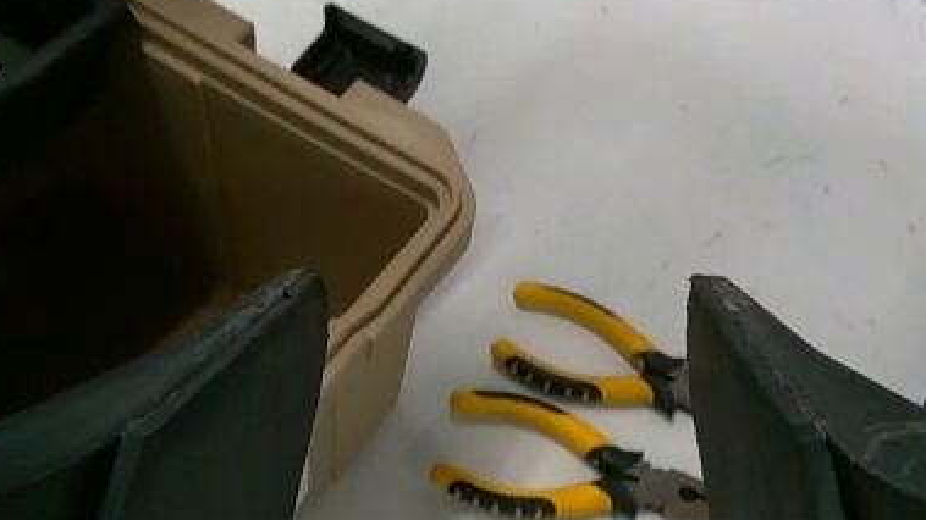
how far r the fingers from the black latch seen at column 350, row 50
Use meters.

0.294

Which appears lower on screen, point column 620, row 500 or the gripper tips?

point column 620, row 500

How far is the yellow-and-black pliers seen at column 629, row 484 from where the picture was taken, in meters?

0.452

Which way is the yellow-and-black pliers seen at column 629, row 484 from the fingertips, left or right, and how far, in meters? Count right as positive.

0.049

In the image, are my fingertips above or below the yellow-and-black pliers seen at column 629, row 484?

above

